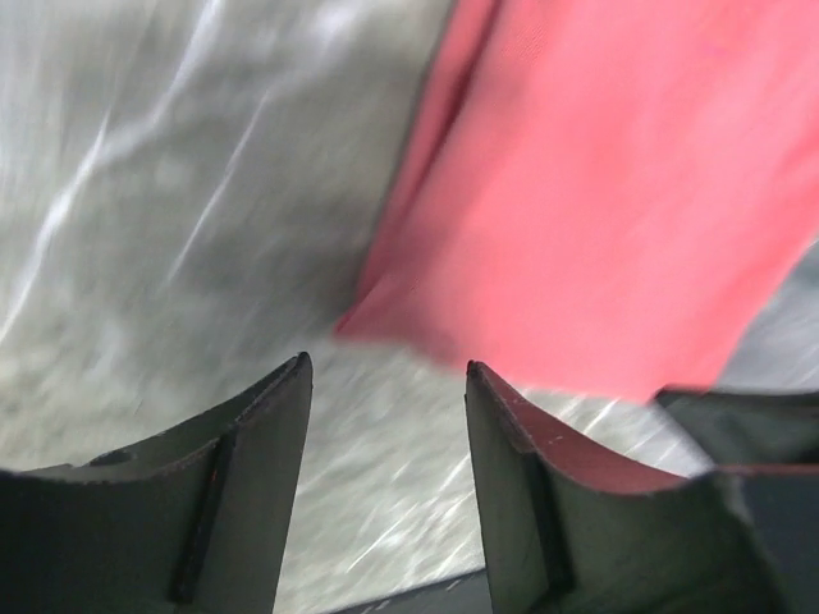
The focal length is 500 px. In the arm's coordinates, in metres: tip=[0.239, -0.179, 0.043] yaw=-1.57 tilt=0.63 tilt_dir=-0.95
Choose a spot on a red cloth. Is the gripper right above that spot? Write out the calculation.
Red cloth: pixel (604, 201)
Where the gripper would land: (341, 317)
Offset right in the image ≈ 0.109 m
Offset up in the image ≈ 0.028 m
Image right, in the arm's axes = (cos(yaw), sin(yaw)) = (cos(-1.57), sin(-1.57)) = (0.001, -1.000)
Image up, in the arm's axes = (-sin(yaw), cos(yaw)) = (1.000, 0.001)
Move = offset right * image right + offset up * image up = 0.109 * (0.001, -1.000) + 0.028 * (1.000, 0.001) = (0.028, -0.109) m
Target = tip + move = (0.239, -0.179) + (0.028, -0.109) = (0.267, -0.288) m
Distance to move = sqrt(0.028^2 + (-0.109)^2) = 0.113 m
Lined up (within 0.02 m)? 0.113 >= 0.02, so no
